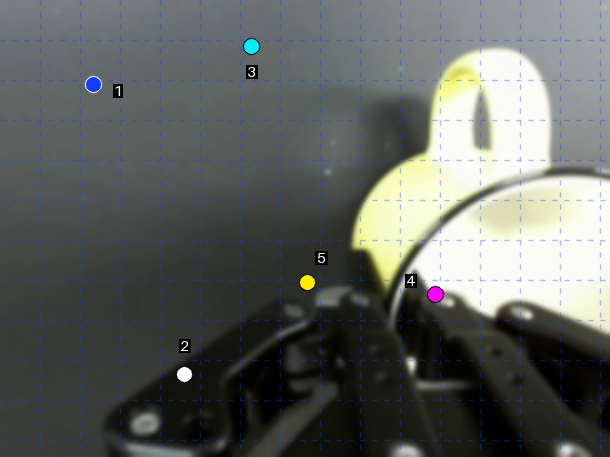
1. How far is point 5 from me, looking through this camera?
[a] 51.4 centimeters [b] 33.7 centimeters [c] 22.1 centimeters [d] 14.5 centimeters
c
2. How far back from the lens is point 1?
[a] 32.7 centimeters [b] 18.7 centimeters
b
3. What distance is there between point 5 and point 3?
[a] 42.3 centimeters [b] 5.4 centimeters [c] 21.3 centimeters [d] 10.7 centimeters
d
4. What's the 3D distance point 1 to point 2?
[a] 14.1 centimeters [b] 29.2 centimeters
a
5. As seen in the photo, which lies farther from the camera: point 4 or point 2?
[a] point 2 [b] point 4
b
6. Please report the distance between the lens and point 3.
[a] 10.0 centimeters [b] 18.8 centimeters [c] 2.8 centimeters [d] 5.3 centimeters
b
